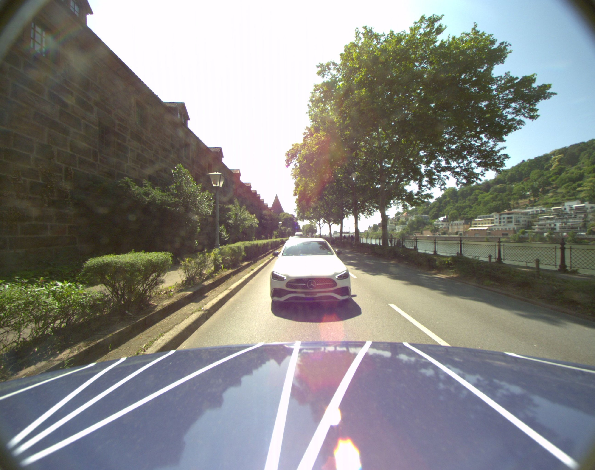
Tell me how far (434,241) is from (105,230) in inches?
743

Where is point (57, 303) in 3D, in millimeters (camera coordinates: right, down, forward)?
(-2776, 762, 2402)

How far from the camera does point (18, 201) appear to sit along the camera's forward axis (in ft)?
19.0

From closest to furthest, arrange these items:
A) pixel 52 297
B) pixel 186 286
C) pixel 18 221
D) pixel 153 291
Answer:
1. pixel 52 297
2. pixel 153 291
3. pixel 186 286
4. pixel 18 221

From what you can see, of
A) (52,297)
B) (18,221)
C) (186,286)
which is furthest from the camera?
(18,221)

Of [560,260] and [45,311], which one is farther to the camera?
[560,260]

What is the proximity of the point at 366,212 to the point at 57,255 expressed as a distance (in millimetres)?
44216

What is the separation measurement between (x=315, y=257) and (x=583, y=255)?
31.6 feet

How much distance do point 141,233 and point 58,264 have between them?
260 centimetres

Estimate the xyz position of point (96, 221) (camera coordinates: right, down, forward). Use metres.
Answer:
(-7.27, -0.56, 7.50)

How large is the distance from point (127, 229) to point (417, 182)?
26.6 meters

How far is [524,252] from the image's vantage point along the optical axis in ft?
30.7

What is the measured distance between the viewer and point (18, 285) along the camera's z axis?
4918 mm

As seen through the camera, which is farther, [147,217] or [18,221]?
[147,217]

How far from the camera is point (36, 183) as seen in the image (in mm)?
6226

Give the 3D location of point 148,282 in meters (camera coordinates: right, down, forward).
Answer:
(-2.40, 0.72, 3.34)

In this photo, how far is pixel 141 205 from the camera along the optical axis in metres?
8.18

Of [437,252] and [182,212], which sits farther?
[437,252]

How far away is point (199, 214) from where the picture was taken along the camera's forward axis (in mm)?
12063

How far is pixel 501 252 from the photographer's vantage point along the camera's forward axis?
10.4m

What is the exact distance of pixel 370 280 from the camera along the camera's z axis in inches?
303

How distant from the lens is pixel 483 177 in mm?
16399

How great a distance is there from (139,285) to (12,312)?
1.21 m
